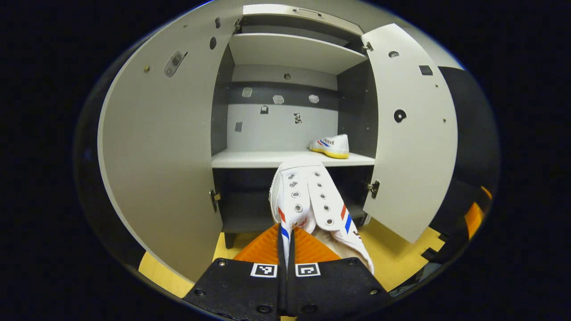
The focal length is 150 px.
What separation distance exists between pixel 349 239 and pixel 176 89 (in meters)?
0.27

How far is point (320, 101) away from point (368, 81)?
0.801 ft

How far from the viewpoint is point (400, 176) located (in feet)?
0.90

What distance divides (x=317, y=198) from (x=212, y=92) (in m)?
0.31

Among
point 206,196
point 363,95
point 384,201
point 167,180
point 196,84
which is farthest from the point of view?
point 363,95

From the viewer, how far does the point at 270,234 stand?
11.3 cm

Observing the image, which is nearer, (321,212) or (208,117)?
(321,212)

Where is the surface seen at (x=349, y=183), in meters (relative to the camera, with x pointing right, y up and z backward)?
(0.249, -0.089, -0.510)

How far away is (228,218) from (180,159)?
9.51 inches

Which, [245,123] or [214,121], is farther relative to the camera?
[245,123]

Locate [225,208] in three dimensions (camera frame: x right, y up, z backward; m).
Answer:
(-0.178, -0.153, -0.376)

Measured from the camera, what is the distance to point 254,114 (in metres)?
0.53

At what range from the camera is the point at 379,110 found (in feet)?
1.08

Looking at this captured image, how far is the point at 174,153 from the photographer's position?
0.466 feet

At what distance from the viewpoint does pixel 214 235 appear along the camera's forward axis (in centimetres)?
24.8

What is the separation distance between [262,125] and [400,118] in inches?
19.20

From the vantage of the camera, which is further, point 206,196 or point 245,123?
point 245,123

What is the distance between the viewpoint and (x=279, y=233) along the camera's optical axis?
113 millimetres

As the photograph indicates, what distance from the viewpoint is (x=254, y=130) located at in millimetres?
553

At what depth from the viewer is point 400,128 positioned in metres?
0.26

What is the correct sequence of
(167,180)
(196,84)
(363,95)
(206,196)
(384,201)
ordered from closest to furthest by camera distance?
(167,180) < (196,84) < (206,196) < (384,201) < (363,95)

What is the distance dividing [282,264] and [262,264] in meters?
0.01

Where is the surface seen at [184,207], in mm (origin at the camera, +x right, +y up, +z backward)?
(-143, -73, -157)
